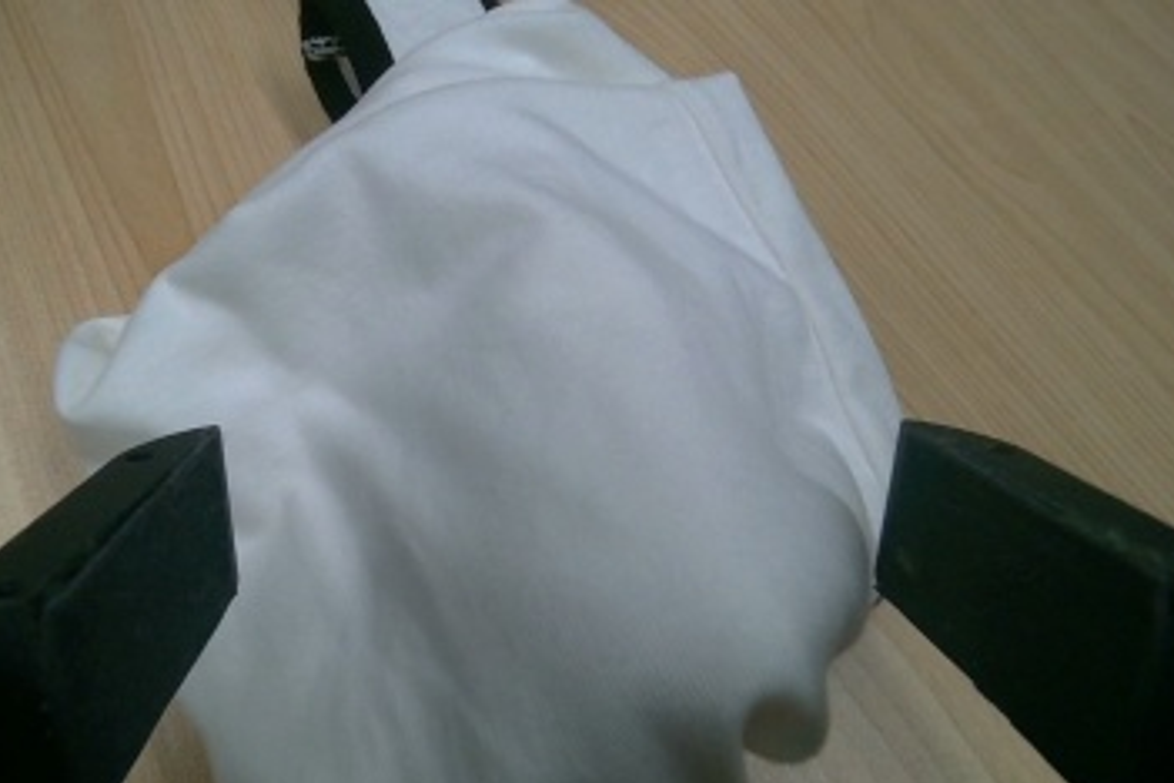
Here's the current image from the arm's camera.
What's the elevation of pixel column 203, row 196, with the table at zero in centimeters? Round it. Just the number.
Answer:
0
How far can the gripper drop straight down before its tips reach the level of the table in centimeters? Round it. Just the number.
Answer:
4
